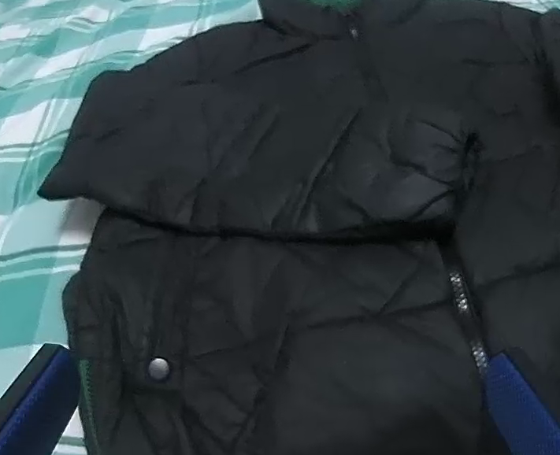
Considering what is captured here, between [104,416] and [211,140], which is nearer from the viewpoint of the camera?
[104,416]

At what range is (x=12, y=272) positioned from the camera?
406 mm

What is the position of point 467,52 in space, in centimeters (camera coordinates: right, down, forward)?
(21.2, -19.7, 49.5)

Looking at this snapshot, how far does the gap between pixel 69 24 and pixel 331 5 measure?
48.7 cm

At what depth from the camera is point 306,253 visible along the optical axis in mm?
319

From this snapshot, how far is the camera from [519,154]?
341mm

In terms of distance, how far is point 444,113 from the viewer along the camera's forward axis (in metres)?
0.335

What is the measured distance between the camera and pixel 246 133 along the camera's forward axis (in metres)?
0.424

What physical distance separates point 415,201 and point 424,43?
0.306 meters

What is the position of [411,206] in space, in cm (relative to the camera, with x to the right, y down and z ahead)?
(8.2, -1.3, 29.4)

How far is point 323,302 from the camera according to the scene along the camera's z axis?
29.0 centimetres

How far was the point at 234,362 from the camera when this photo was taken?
293 mm

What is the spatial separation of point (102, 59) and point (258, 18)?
237 millimetres

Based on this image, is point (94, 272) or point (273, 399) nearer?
point (273, 399)

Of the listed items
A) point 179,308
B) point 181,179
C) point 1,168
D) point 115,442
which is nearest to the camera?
point 115,442

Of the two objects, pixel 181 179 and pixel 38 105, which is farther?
pixel 38 105

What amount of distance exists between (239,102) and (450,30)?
0.279 metres

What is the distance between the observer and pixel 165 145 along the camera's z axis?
41.5 centimetres

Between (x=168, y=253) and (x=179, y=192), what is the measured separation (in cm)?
5.3

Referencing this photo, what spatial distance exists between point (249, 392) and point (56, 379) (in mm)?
194

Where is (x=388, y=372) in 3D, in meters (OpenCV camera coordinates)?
(0.059, 0.079, 0.252)

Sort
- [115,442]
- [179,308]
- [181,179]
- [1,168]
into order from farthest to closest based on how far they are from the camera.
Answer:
[1,168], [181,179], [179,308], [115,442]

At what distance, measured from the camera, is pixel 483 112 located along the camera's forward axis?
0.412m
